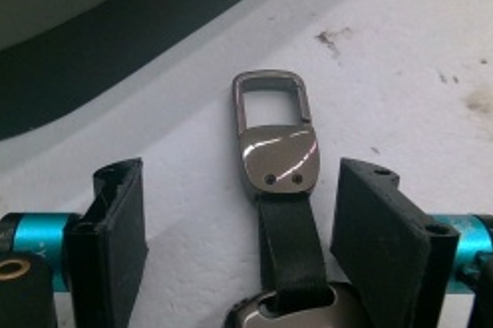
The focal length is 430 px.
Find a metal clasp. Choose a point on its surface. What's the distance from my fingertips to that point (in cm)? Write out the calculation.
Where the fingertips would meet: at (239, 217), depth ≈ 11.4 cm
Metal clasp: at (281, 152), depth ≈ 11.2 cm
Ahead = object depth - fingertip depth = 11.2 - 11.4 = -0.2 cm
Right of the fingertips ≈ 1.1 cm
Down from the fingertips ≈ -1.7 cm
Straight-line distance = √(ahead² + right² + down²) = √((-0.2)² + 1.1² + (-1.7)²) = 2.0 cm
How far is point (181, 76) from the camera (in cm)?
13.2
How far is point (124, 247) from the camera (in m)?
0.08
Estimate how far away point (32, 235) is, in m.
0.07
